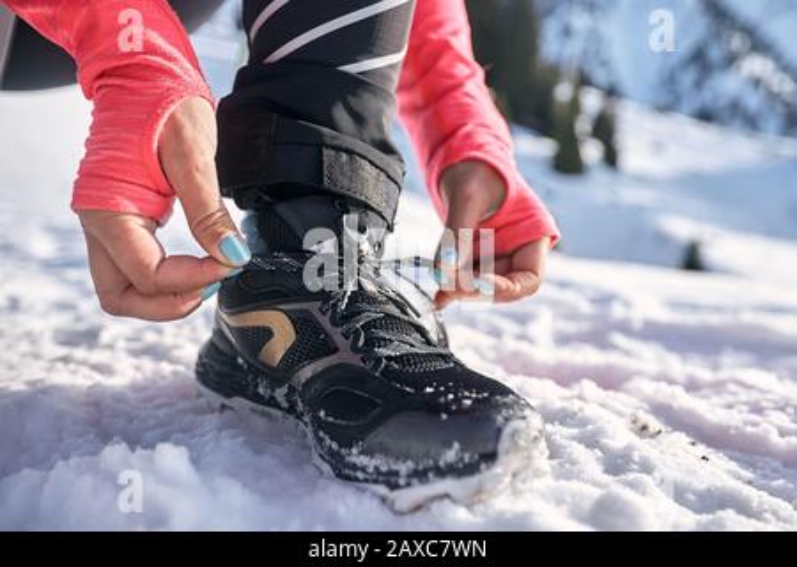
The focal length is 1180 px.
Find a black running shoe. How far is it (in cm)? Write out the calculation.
Pixel: (360, 367)
Edges: (243, 271), (505, 477)
Apparent span = sqrt((505 - 243)^2 + (477 - 271)^2) = 333 px
Actual span: about 21.0 cm
Distance = focal length * actual span / apparent span = 1180 * 21.0 / 333 = 74.4 cm
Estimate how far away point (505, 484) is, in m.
0.66
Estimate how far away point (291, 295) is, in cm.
79.0
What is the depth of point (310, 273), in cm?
78.8
